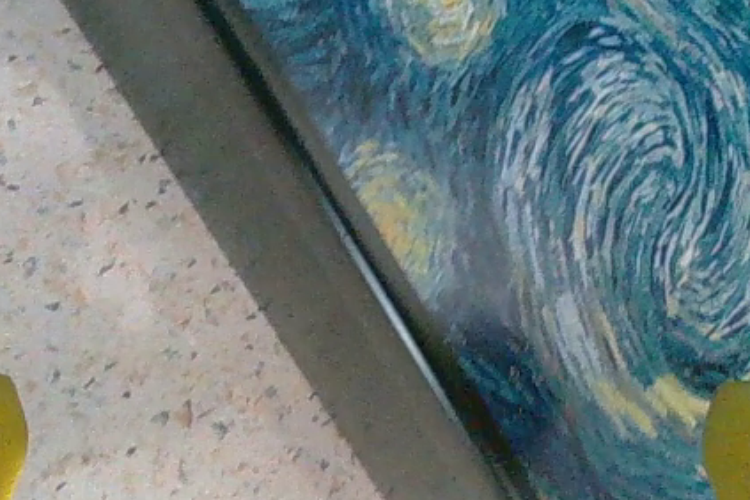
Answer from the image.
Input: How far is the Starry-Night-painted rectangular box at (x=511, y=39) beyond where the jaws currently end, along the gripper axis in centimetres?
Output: 3.4 cm.
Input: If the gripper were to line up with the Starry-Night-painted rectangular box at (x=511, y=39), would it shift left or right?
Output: Right.
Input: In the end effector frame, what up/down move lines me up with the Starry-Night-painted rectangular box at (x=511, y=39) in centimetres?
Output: Up: 4.2 cm.
